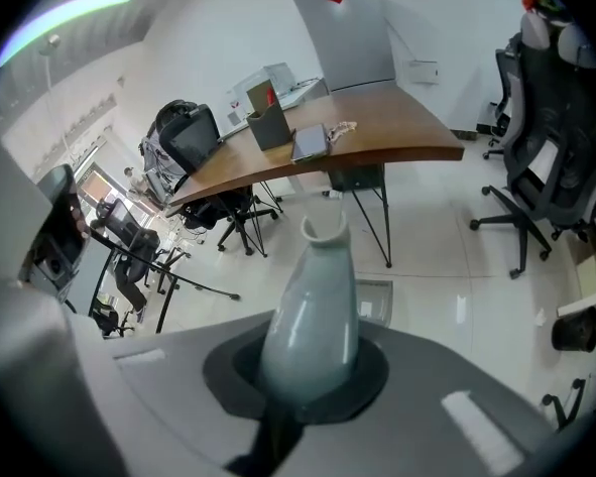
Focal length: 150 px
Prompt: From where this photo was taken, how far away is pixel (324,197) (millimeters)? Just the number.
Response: 1254

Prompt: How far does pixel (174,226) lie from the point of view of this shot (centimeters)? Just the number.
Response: 221.0

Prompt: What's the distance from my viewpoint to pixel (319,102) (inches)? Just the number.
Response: 20.1

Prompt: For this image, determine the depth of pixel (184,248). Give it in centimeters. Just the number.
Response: 174.7

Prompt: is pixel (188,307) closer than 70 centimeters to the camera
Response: no

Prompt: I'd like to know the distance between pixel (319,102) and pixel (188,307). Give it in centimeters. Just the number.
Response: 181.8

